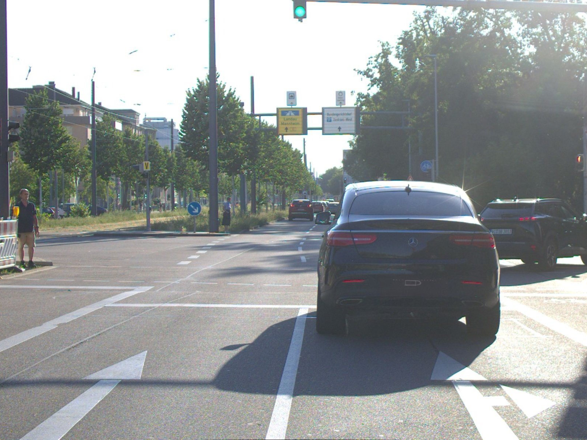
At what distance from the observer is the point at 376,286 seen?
41.6 ft

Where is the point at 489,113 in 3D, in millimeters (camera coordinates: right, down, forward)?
(10454, -5639, 66852)

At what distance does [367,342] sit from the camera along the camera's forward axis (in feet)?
44.4

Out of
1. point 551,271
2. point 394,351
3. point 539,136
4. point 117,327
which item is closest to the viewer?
point 394,351

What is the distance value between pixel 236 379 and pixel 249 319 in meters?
5.19

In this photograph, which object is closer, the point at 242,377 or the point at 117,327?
the point at 242,377

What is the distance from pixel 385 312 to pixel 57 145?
60.7 metres

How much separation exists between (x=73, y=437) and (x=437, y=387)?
3.38 m

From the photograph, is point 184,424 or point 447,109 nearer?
point 184,424

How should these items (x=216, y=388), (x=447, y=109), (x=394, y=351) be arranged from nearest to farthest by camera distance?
1. (x=216, y=388)
2. (x=394, y=351)
3. (x=447, y=109)

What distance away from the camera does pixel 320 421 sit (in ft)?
28.6

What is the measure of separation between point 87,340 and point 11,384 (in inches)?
124

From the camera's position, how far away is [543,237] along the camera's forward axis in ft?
86.0

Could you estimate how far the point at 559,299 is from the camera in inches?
777

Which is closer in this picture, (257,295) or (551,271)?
(257,295)

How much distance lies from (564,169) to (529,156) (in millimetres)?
9887

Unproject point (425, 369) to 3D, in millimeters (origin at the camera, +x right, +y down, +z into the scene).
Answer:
(1188, 1336, 11346)

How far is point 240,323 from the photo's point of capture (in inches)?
607

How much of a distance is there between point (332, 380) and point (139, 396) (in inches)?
73.2

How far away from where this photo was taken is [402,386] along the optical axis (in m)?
10.3

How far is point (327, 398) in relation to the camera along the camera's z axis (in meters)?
9.75

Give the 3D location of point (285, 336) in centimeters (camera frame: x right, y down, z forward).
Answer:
(-9, 129, 1400)

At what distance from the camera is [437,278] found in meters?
12.8
